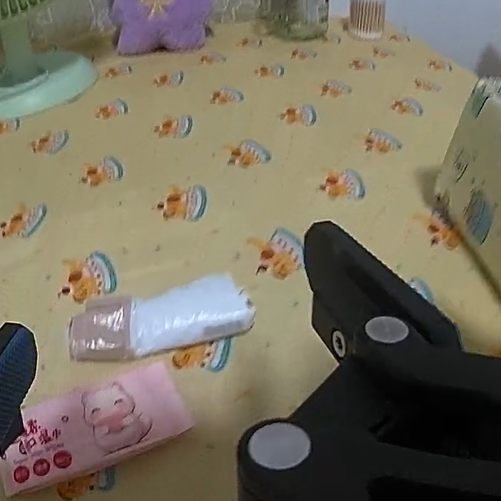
With 12 o'clock as straight ahead, which is closer to the direction of the pink pack at (98, 430) for a viewer in front of the camera looking back at it: 9 o'clock or 3 o'clock?
=> 3 o'clock.
Which way should the gripper drift, right or left, to steer clear of the white pack at (163, 325)?
=> Right.
